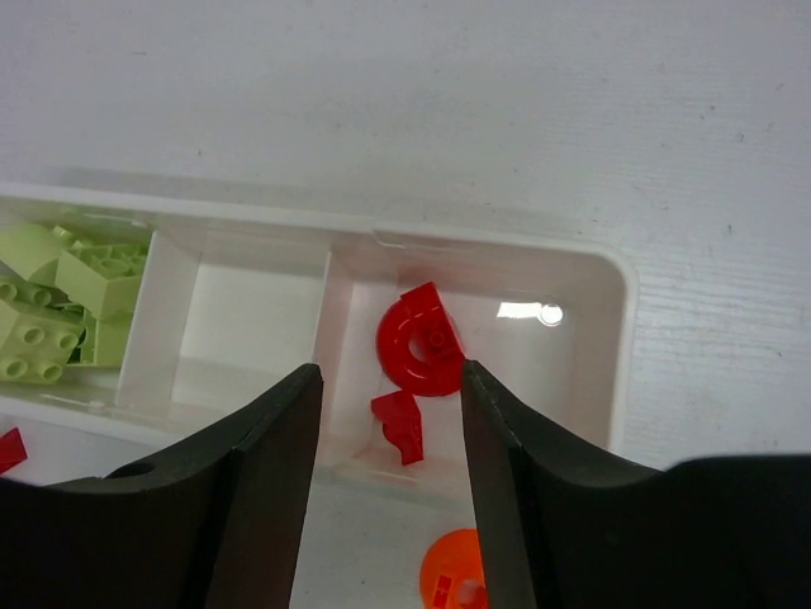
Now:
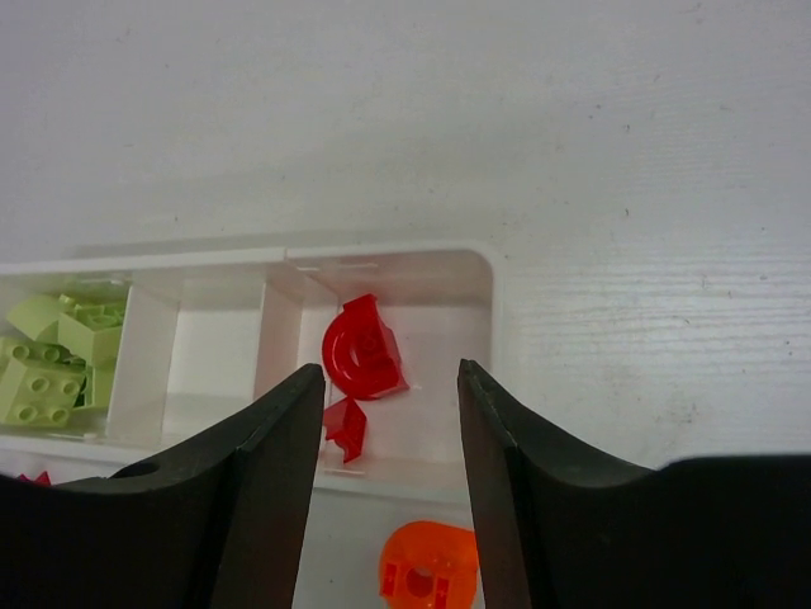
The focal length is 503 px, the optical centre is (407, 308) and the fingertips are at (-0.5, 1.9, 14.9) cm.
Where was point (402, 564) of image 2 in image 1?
[456, 576]
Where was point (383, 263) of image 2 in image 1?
[476, 251]
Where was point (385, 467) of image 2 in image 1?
[440, 471]
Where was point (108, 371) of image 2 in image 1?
[116, 326]
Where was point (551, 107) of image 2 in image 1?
[660, 99]
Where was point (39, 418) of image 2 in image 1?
[29, 373]
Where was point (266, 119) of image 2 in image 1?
[319, 52]
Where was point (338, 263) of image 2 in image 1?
[426, 243]
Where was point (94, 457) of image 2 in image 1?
[96, 430]
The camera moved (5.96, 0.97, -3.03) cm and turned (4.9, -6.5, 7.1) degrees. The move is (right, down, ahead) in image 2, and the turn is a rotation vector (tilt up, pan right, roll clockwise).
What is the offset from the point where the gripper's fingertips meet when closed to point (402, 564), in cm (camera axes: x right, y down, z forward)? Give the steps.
In image 1: (456, 576)
Lens distortion: small
Corrected for the turn = (456, 576) rotated by (-4.9, 6.5, -7.1) degrees = (557, 628)
Shift in x = 557 - 402 = 155 px
Pixels from centre = 557 - 407 = 150 px
Depth = (focal length · move right - pixels from centre · move ahead) / shift = (503 · 5.96 - 150 · (-3.03)) / 155 = (2997.88 - (-454.5)) / 155 = 3452.38 / 155 = 22.3 cm
Right of the camera ≈ -0.3 cm
Down from the camera ≈ 11.5 cm
Offset = (right, down, depth) - fingertips = (-0.3, 11.5, 22.3) - (-0.5, 1.9, 14.9) = (0.2, 9.6, 7.4) cm
Between the fingers? no
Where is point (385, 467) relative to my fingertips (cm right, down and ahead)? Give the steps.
In image 1: (440, 471)
Lens distortion: small
Corrected for the turn = (440, 471) rotated by (-4.9, 6.5, -7.1) degrees = (524, 514)
Shift in x = 524 - 385 = 139 px
Pixels from centre = 524 - 407 = 117 px
Depth = (focal length · move right - pixels from centre · move ahead) / shift = (503 · 5.96 - 117 · (-3.03)) / 139 = (2997.88 - (-354.51)) / 139 = 3352.39 / 139 = 24.1 cm
Right of the camera = (x - centre x) · depth / focal length = (385 - 407) · 24.1 / 503 = -1.1 cm
Down from the camera = (y - centre y) · depth / focal length = (467 - 308) · 24.1 / 503 = 7.6 cm
Offset = (right, down, depth) - fingertips = (-1.1, 7.6, 24.1) - (-0.5, 1.9, 14.9) = (-0.6, 5.7, 9.2) cm
Between the fingers? no
